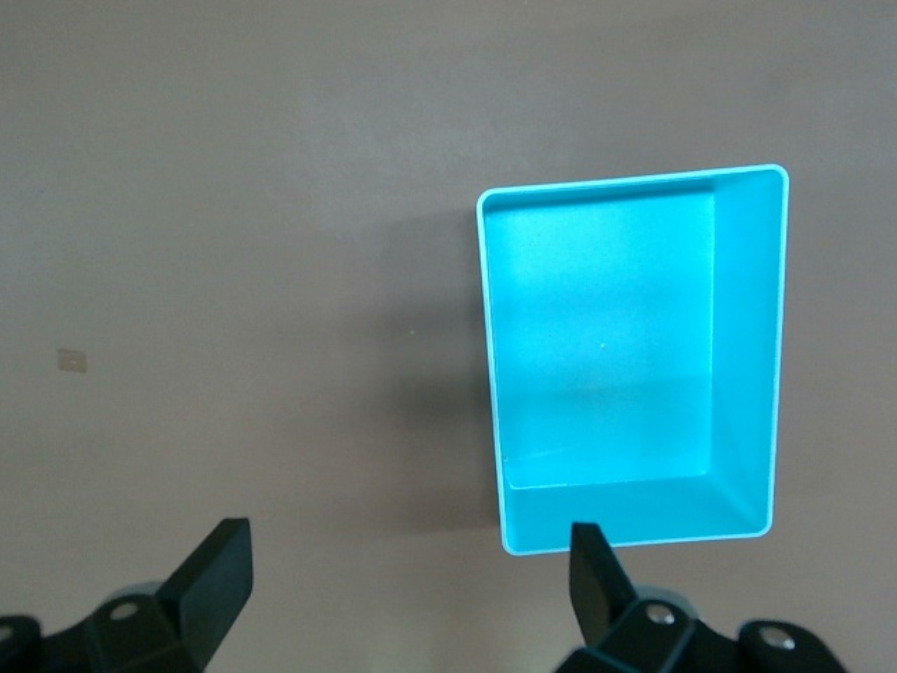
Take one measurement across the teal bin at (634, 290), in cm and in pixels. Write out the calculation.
Actual span ≈ 25.6 cm
Opposite edges: (490, 371), (779, 349)
Apparent span = √((779 - 490)² + (371 - 349)²) = 290 px
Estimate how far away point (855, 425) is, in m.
0.56
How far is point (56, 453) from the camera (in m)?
0.58
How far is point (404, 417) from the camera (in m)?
0.56
